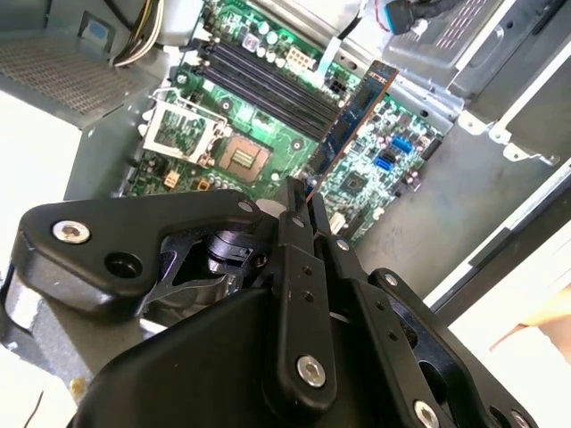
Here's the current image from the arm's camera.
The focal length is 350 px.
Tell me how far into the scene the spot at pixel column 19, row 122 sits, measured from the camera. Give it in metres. approximately 0.183m
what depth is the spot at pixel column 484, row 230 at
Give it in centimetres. approximately 25.2cm
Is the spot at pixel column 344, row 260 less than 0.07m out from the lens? nope
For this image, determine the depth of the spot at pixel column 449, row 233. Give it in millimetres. approximately 283mm
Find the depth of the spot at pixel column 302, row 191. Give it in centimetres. approximately 15.4cm
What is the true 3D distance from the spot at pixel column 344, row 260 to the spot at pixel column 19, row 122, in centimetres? approximately 18.4cm
